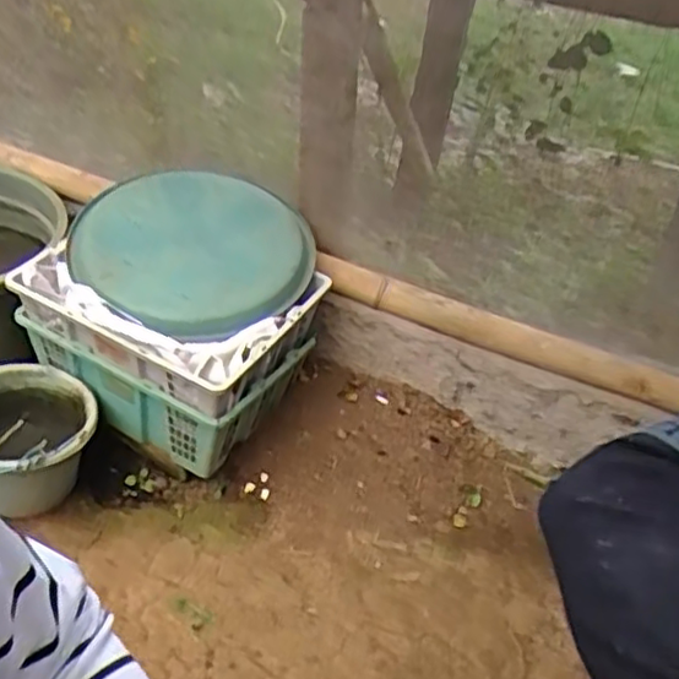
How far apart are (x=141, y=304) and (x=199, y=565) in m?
0.54

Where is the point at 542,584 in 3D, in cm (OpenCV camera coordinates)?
(40.2, 48.5, 151.3)

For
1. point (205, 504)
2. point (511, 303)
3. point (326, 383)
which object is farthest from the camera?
point (511, 303)

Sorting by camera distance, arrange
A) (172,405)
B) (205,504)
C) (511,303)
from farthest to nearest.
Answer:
(511,303), (205,504), (172,405)

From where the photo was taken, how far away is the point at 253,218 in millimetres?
1689

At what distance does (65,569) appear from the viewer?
0.36 meters

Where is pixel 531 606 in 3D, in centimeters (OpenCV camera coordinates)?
(37.4, 52.1, 148.9)

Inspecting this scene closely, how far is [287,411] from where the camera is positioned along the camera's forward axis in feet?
5.95

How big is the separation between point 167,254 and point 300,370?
440mm

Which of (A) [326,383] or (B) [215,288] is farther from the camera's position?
(A) [326,383]

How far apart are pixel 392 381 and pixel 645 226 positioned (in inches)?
46.74

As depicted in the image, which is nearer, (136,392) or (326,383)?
(136,392)

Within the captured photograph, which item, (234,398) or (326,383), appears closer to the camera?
(234,398)

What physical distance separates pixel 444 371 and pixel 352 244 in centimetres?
87.6

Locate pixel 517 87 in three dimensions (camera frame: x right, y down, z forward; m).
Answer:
(0.446, -0.630, 1.909)

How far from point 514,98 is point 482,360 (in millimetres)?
766

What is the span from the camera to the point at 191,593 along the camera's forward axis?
147.1 centimetres

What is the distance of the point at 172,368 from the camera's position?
1414 mm

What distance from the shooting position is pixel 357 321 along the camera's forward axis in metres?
1.80

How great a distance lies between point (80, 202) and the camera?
2086 millimetres

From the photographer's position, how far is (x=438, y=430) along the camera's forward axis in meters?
1.71

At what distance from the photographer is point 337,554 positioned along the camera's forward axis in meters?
1.57

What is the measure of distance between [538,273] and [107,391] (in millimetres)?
1341
